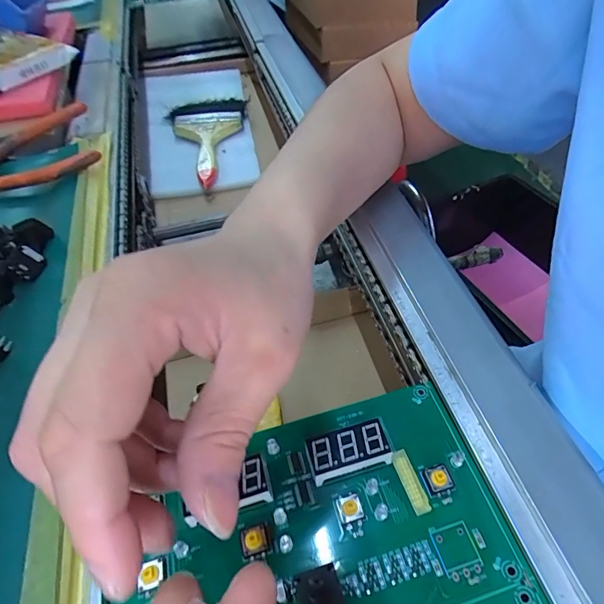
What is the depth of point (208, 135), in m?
0.567
